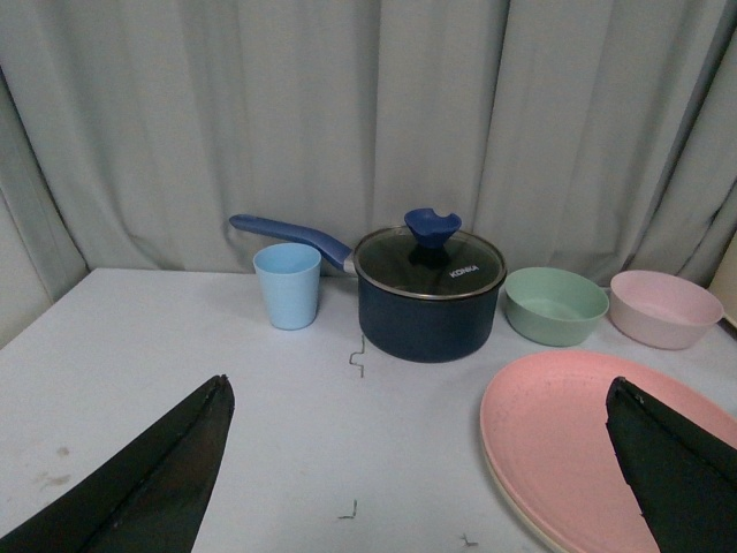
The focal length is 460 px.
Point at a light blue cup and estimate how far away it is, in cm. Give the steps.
Pixel: (278, 264)
Edge pixels: (287, 243), (287, 328)
Span in the image = 328 - 243 = 85 px
Actual span ~ 10.2 cm
Depth = focal length * actual span / span in the image = 460 * 10.2 / 85 = 55.2 cm
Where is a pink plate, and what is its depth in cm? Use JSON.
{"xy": [554, 466], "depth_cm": 38.0}
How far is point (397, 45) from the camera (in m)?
0.46
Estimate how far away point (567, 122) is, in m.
0.50
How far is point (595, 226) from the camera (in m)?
0.59
